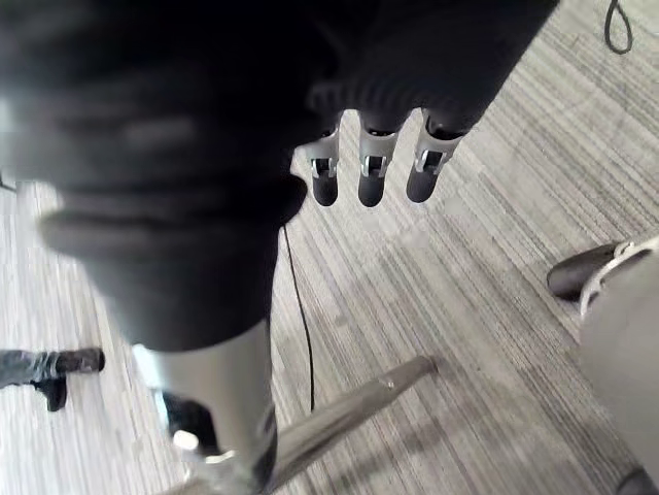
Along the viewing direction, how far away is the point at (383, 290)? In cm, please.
around 63.7 cm

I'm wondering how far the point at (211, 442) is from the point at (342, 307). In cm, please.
around 58.8 cm

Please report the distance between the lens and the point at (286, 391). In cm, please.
around 69.0 cm

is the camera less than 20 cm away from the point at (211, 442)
yes

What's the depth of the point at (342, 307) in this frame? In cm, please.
around 67.6 cm

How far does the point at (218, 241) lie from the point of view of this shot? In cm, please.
around 6.2 cm

